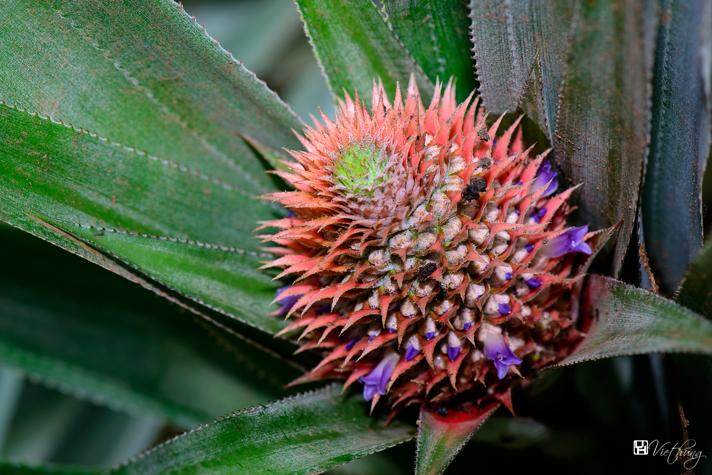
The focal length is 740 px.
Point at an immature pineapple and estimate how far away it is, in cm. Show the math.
Pixel: (425, 251)
Edge pixels: (323, 114), (522, 376)
Apparent size = sqrt((522 - 323)^2 + (376 - 114)^2) = 329 px
Physical size ≈ 8.4 cm
Distance from the camera = focal length * physical size / apparent size = 740 * 8.4 / 329 = 18.9 cm
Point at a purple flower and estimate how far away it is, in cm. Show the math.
Pixel: (567, 243)
Edge pixels: (541, 251), (587, 231)
Apparent size = sqrt((587 - 541)^2 + (251 - 231)^2) = 50 px
Physical size ≈ 1.3 cm
Distance from the camera = focal length * physical size / apparent size = 740 * 1.3 / 50 = 19.2 cm
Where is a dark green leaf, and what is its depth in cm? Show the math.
Pixel: (195, 271)
Edge pixels: (52, 222), (283, 318)
Apparent size = sqrt((283 - 52)^2 + (318 - 222)^2) = 250 px
Physical size ≈ 6.9 cm
Distance from the camera = focal length * physical size / apparent size = 740 * 6.9 / 250 = 20.4 cm
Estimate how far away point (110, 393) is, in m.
0.257
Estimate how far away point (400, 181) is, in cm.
18.0
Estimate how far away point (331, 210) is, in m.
0.188
